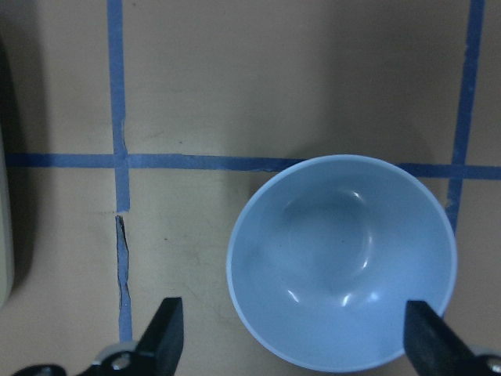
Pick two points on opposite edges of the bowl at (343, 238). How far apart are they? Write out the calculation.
Physical size ~ 13.2 cm
Edge pixels: (260, 342), (419, 182)
Apparent size = sqrt((419 - 260)**2 + (342 - 182)**2) = 226 px
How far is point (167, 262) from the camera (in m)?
0.272
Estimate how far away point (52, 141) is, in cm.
25.5
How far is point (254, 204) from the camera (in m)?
0.206
